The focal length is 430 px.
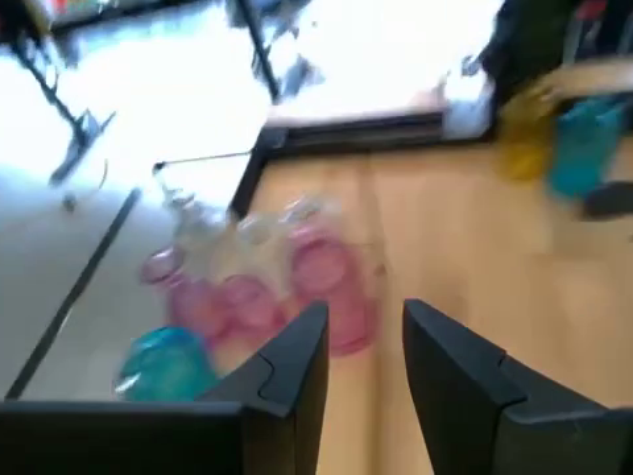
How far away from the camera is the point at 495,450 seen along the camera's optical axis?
5.9 cm

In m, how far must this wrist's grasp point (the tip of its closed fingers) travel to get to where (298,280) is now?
0.229

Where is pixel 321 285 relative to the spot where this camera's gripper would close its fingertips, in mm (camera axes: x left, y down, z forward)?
(9, 17, 217)

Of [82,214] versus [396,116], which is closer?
[396,116]

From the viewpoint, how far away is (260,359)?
0.072m

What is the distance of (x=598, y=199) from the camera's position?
0.264 meters

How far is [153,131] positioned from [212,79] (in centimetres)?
47.5

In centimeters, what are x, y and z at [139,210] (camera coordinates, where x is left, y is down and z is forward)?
(83.4, -12.6, 202.0)

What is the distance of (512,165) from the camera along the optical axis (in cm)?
51.9

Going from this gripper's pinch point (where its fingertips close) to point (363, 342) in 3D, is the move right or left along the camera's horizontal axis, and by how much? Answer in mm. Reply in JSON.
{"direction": "right", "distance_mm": 29}

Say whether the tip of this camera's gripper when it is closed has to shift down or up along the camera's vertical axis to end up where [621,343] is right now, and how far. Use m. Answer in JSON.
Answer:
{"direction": "down", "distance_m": 0.072}

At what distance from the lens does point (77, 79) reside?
283.6 cm

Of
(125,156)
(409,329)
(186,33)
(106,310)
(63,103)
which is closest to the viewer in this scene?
(409,329)

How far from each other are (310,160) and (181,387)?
15.82 inches

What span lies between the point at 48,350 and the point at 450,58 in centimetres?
165.9

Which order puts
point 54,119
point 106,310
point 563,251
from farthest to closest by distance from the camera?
point 54,119
point 106,310
point 563,251

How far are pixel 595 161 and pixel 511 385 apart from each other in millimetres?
484

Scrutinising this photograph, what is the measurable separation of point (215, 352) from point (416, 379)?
34.6 cm

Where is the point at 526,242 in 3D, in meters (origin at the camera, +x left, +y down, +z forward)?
(-0.226, 0.005, 0.453)

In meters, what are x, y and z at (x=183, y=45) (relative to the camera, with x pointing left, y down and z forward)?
(0.967, -1.400, 3.132)

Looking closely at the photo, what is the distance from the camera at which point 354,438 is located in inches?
12.88

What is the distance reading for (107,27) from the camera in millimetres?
1684

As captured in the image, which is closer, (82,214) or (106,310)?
(106,310)

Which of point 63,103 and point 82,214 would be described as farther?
point 63,103

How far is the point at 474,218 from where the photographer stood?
0.492m

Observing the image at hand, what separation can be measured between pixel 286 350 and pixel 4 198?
288.0 cm

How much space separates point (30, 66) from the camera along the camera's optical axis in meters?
2.454
